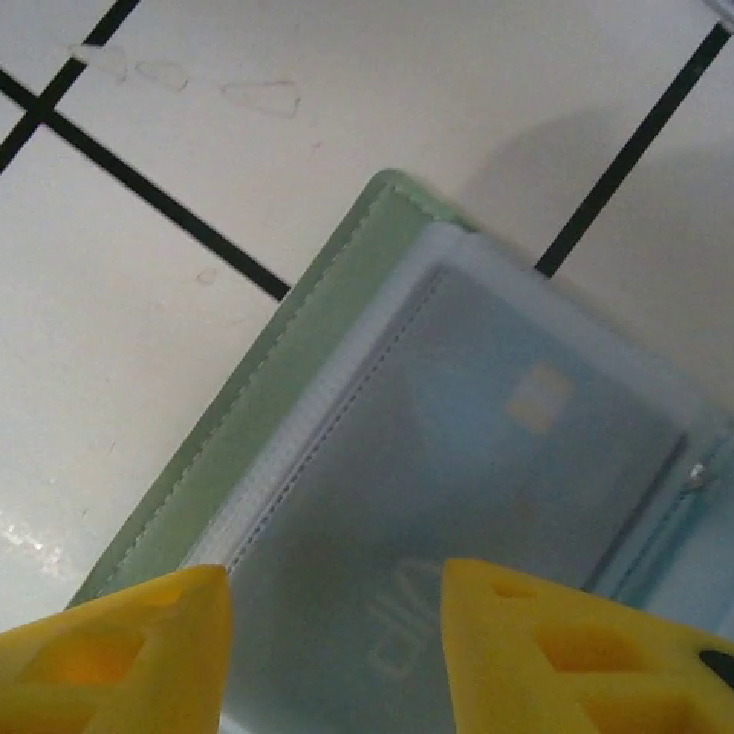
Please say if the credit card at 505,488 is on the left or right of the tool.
right

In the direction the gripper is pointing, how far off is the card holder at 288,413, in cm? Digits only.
2.4

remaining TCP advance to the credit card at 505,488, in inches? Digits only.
0.5

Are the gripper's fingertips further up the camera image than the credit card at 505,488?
No

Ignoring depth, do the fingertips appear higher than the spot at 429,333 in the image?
No

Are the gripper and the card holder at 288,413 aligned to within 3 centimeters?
Yes

